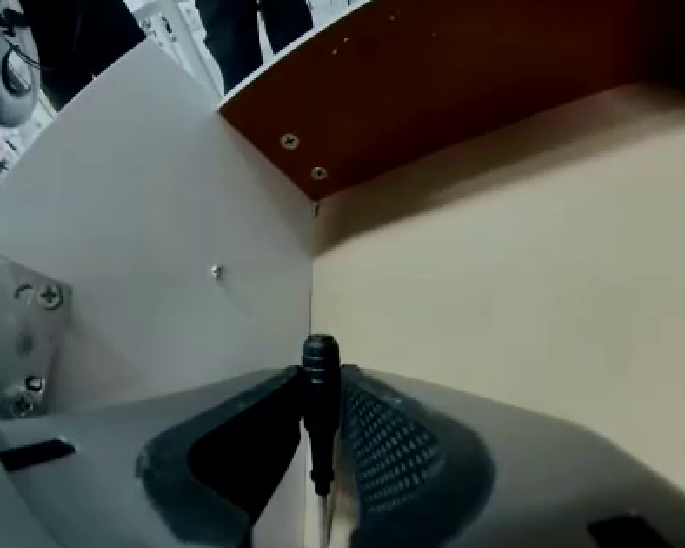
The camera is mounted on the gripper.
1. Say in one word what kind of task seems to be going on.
Assembly
2. what is distance of the small screwdriver at (320, 423) to the camera
Use inches.
I'd estimate 4.3 in.
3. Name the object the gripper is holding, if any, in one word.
Screwdriver
4. What is the Euclidean distance between the spot at (569, 275) and the small screwdriver at (320, 423), in inches?
Around 4.9 in, point to point.
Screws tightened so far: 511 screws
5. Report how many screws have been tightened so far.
So far, 511 screws have been tightened.
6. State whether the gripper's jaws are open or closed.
Closed on an object
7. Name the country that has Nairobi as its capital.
Kenya
